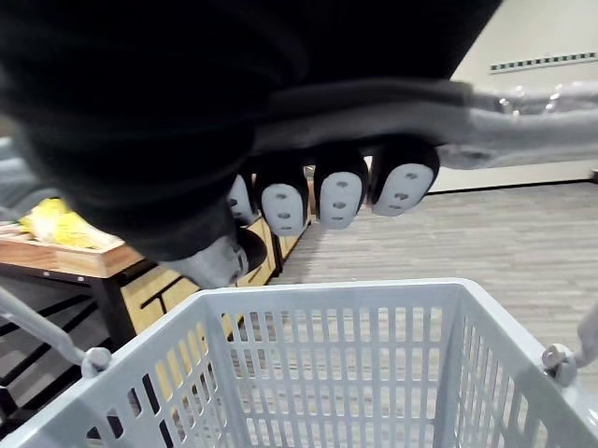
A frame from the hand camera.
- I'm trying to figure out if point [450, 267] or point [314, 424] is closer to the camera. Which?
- point [314, 424]
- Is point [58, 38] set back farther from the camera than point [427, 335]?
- no
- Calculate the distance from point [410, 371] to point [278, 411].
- about 13.2 cm
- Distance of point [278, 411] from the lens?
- about 27.5 cm
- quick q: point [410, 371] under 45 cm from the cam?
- yes
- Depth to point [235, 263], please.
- about 8.8 cm
